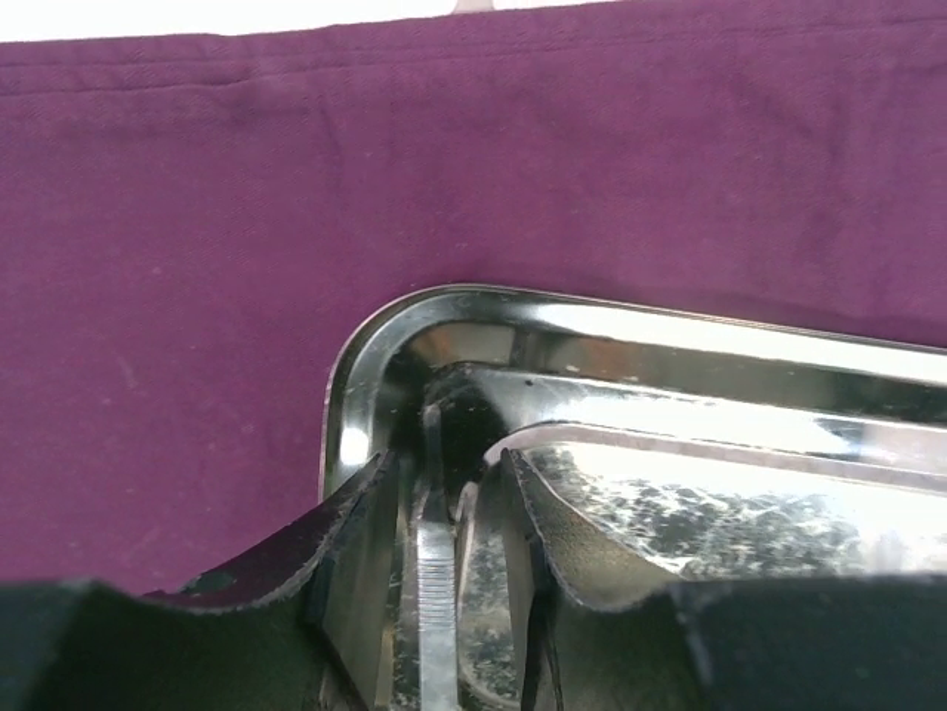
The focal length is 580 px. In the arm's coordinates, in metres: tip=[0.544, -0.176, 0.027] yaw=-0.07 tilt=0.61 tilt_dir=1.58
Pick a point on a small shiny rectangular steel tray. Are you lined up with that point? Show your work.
Small shiny rectangular steel tray: pixel (721, 448)
Where the gripper would land, going straight down: (452, 450)
Offset right in the image ≈ 0.071 m
Offset up in the image ≈ 0.002 m
Image right, in the arm's axes = (cos(yaw), sin(yaw)) = (cos(-0.07), sin(-0.07)) = (0.998, -0.070)
Image up, in the arm's axes = (-sin(yaw), cos(yaw)) = (0.070, 0.998)
Move = offset right * image right + offset up * image up = 0.071 * (0.998, -0.070) + 0.002 * (0.070, 0.998) = (0.071, -0.003) m
Target = tip + move = (0.544, -0.176) + (0.071, -0.003) = (0.615, -0.179) m
Distance to move = sqrt(0.071^2 + (-0.003)^2) = 0.071 m
Lined up (within 0.02 m)? 0.071 >= 0.02, so no
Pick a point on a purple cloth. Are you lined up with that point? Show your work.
Purple cloth: pixel (215, 200)
Where the gripper would land, going straight down: (452, 450)
Offset right in the image ≈ -0.058 m
Offset up in the image ≈ 0.063 m
Image right, in the arm's axes = (cos(yaw), sin(yaw)) = (cos(-0.07), sin(-0.07)) = (0.998, -0.070)
Image up, in the arm's axes = (-sin(yaw), cos(yaw)) = (0.070, 0.998)
Move = offset right * image right + offset up * image up = -0.058 * (0.998, -0.070) + 0.063 * (0.070, 0.998) = (-0.053, 0.067) m
Target = tip + move = (0.544, -0.176) + (-0.053, 0.067) = (0.491, -0.109) m
Distance to move = sqrt((-0.053)^2 + 0.067^2) = 0.085 m
Lined up (within 0.02 m)? 0.085 >= 0.02, so no
